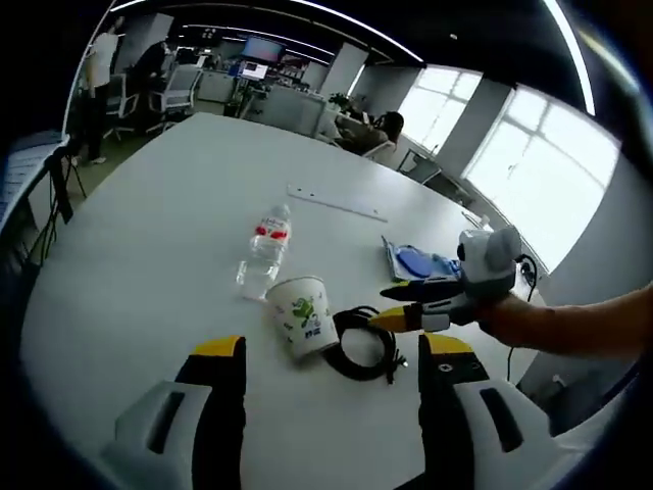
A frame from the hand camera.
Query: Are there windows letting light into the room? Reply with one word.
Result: Yes
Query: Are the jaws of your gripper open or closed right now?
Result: My gripper is open, with a gap between its two jaws.
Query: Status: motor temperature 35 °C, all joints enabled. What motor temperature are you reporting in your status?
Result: 35 °C
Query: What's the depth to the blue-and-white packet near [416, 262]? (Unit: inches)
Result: Seen from the camera, the blue-and-white packet near [416, 262] lies at a depth of 19.2 inches.
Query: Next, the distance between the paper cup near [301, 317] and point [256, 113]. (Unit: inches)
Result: Going straight from the paper cup near [301, 317] to point [256, 113] covers 105.2 inches.
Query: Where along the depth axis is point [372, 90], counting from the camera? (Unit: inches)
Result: The image puts point [372, 90] at a depth of 194.2 inches.
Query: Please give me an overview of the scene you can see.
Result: I'm looking over a large pale table in an office, with a clear plastic bottle, a printed cup, a coil of black cable and a blue-and-white item on it. An arm reaches in from the right with another yellow-tipped gripper. In the background there are people, office chairs, screens and bright windows.
